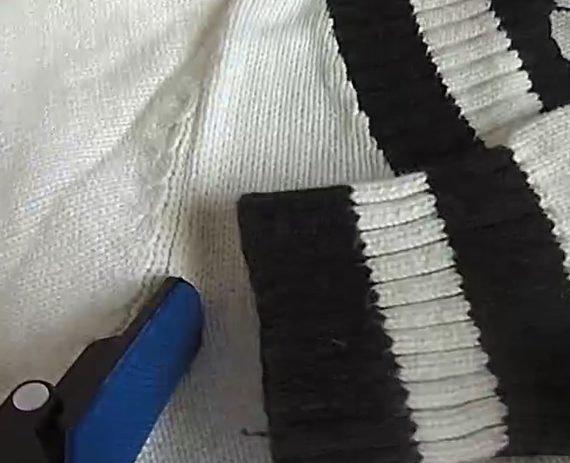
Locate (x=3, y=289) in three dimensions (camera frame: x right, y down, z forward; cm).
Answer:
(-6.7, 1.6, 11.4)

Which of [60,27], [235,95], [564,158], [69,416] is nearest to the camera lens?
[69,416]

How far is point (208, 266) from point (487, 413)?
0.063m

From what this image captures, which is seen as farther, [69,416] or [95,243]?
[95,243]

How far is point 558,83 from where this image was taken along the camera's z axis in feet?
0.400

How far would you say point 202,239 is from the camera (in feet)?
0.377

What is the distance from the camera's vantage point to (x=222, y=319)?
11.0cm

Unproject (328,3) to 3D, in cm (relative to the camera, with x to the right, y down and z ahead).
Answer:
(1.0, -6.3, 13.9)

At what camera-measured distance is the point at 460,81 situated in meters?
0.125

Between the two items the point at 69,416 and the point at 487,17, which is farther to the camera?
the point at 487,17

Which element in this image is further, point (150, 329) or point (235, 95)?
point (235, 95)

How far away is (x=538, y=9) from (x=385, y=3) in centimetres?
4.4

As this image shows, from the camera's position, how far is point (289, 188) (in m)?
0.118

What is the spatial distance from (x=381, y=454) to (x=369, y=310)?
27 mm

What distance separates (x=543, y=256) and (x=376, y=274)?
0.108 feet

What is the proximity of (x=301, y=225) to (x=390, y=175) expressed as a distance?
2.7 cm

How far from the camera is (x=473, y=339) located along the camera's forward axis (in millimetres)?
92

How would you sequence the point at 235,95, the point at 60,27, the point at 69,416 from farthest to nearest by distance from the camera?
1. the point at 60,27
2. the point at 235,95
3. the point at 69,416

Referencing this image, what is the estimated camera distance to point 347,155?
12.0 centimetres

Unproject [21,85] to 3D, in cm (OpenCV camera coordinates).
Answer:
(-8.0, -3.8, 14.0)

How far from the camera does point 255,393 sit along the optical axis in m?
0.103

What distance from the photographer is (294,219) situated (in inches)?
4.18

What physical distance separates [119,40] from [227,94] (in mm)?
44
